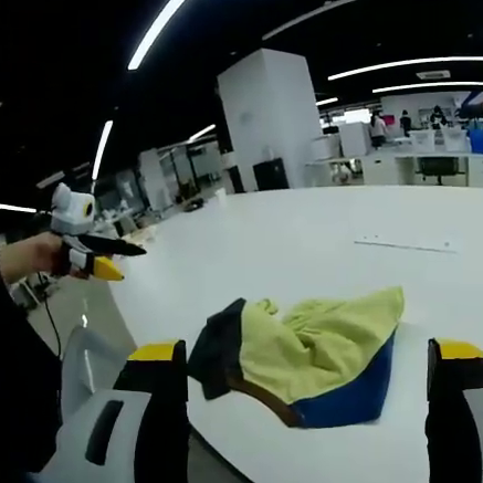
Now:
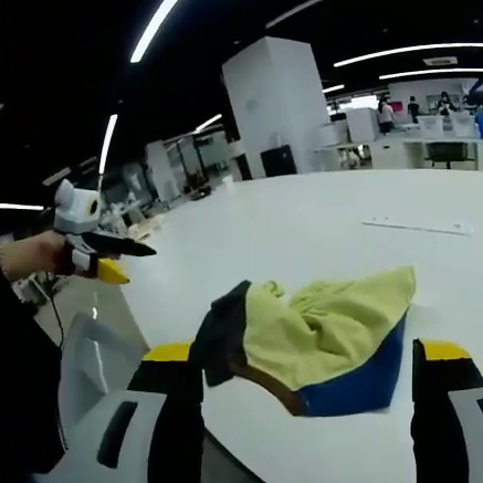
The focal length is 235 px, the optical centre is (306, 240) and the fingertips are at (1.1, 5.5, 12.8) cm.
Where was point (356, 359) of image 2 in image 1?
[347, 375]
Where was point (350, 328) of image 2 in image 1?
[342, 346]
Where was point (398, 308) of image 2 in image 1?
[387, 327]
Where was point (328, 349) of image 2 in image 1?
[321, 366]
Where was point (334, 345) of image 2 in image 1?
[326, 362]
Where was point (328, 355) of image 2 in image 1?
[321, 371]
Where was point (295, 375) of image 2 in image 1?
[289, 389]
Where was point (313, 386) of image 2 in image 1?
[306, 400]
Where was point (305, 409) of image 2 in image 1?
[300, 421]
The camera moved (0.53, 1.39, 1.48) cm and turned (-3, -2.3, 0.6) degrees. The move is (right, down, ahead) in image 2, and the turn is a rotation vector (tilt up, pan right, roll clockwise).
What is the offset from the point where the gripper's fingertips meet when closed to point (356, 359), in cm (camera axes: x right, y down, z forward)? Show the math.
Match in image 1: (347, 375)
Lens distortion: too large to triangulate
Estimated depth ≈ 26.4 cm
Right of the camera ≈ 6.4 cm
Down from the camera ≈ 15.1 cm
Offset = (right, down, depth) − fingertips = (6.4, 15.1, 26.4) − (1.1, 5.5, 12.8) = (5.3, 9.6, 13.6) cm
Between the fingers? no
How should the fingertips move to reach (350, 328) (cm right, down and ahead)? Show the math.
Match in image 1: (342, 346)
Lens distortion: small
Corrected for the turn = (342, 346) rotated by (3, 2.3, -0.6) degrees = (352, 332)
Parallax in y = 332 − 328 = 4 px, too small to triangulate
Estimated depth ≈ 28.9 cm
Right of the camera ≈ 5.9 cm
Down from the camera ≈ 11.6 cm
Offset = (right, down, depth) − fingertips = (5.9, 11.6, 28.9) − (1.1, 5.5, 12.8) = (4.8, 6.1, 16.1) cm
Between the fingers? no
